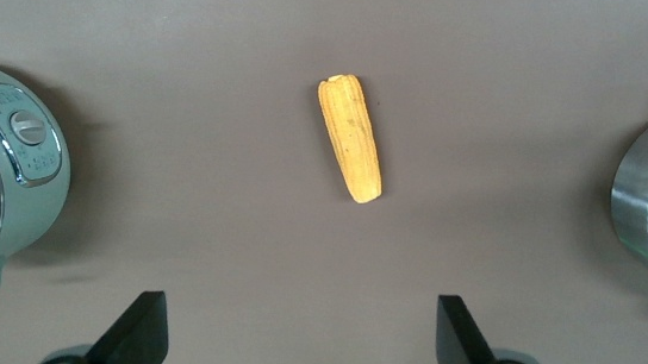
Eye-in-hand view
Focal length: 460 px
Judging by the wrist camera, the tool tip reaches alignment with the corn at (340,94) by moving up.
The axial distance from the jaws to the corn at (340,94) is 371 millimetres.
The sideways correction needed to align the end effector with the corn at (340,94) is 18 millimetres to the right.
